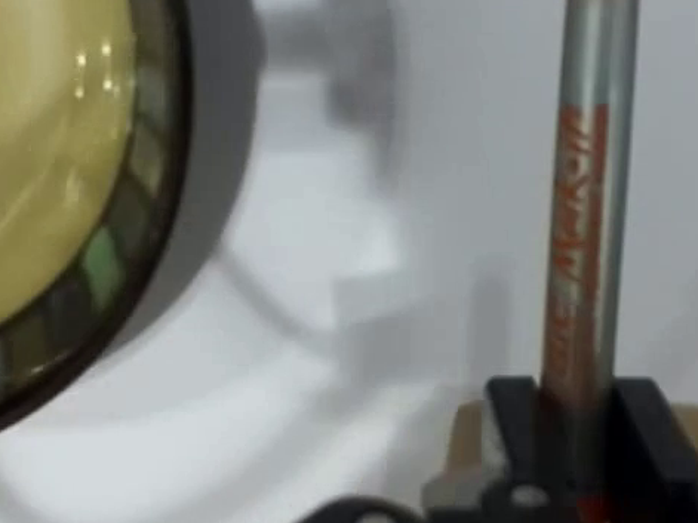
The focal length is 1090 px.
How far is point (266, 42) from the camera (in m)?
0.27
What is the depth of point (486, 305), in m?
0.30
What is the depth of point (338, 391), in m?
0.32
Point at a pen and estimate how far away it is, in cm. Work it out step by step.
Position in the image: (592, 211)
Opposite edges: (549, 240), (621, 245)
Size in pixels = √((621 - 549)² + (245 - 240)²) = 72 px
Real size ≈ 1.1 cm
Depth = focal length · real size / size in pixels = 1090 · 1.1 / 72 = 16.7 cm
